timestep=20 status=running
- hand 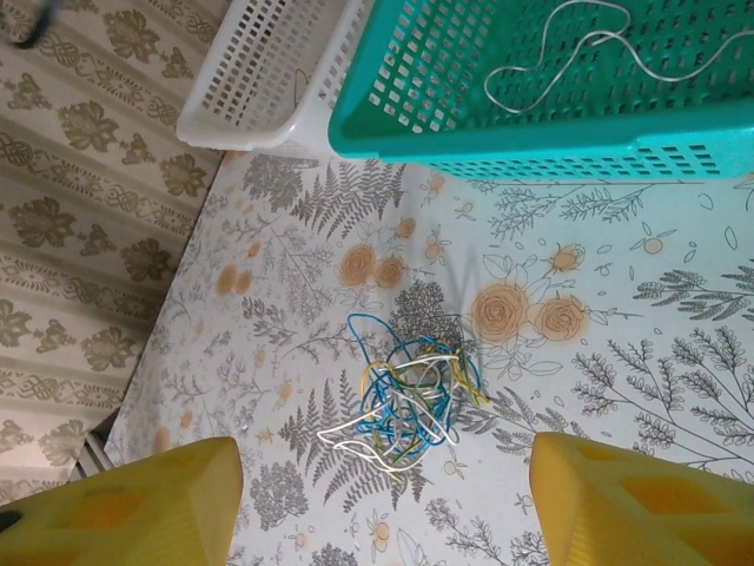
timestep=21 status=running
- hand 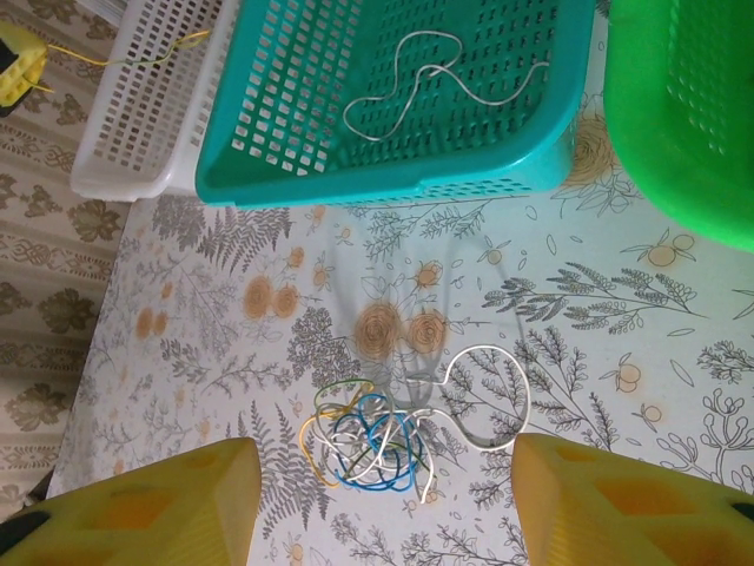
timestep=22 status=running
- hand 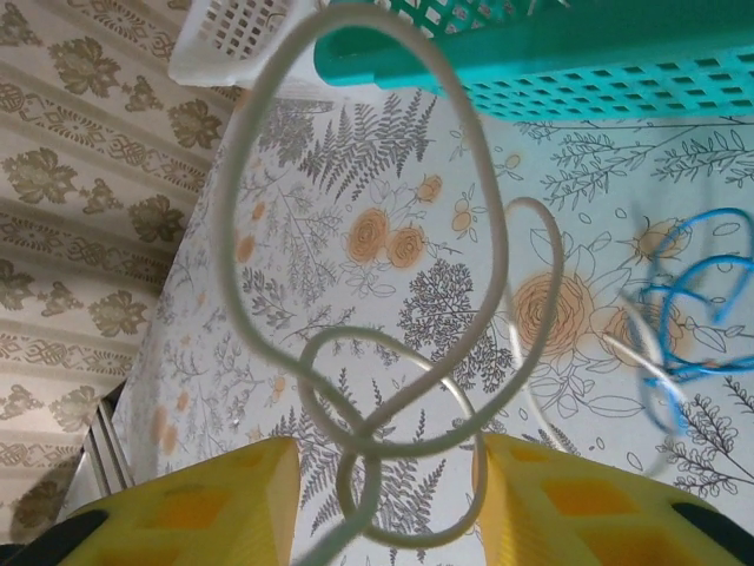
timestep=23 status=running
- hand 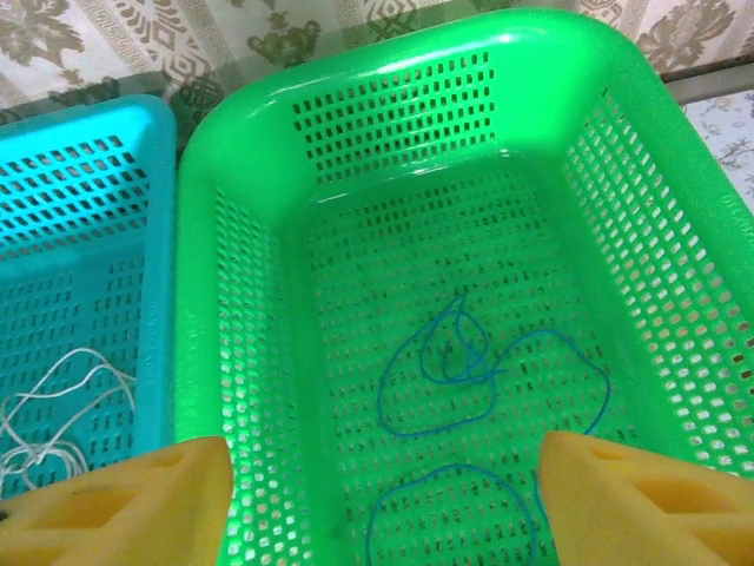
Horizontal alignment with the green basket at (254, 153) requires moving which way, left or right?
left
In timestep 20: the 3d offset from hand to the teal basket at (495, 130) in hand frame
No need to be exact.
2 inches to the right, 2 inches up and 6 inches forward
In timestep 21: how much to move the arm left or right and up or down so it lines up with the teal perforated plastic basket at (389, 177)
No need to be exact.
0 inches to the right and 1 inch up
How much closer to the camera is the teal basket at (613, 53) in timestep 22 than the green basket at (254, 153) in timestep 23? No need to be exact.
8 inches
